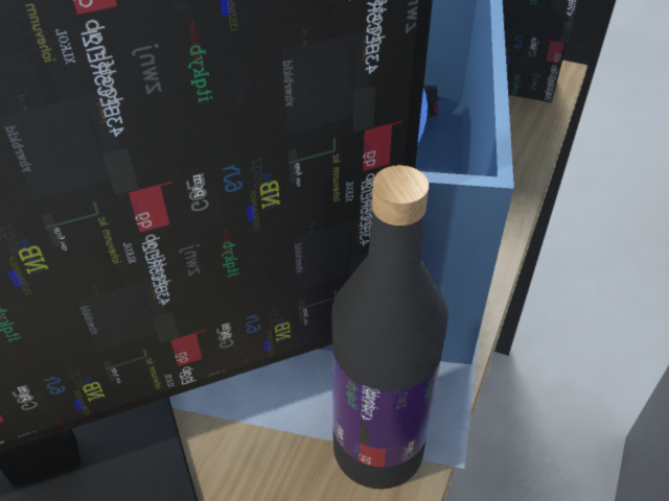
farther-by the point at (577, 257) vs the bottle at (387, 341):
142.1 centimetres
farther-by the point at (317, 387) vs the point at (433, 375):
16.3 centimetres
farther-by the point at (498, 498) vs the point at (186, 473):
86.3 centimetres
distance the bottle at (387, 341) to the point at (186, 473):
24.3 centimetres
range to the point at (260, 32):
37.6 centimetres
the point at (400, 12) distance from lens:
40.0 centimetres
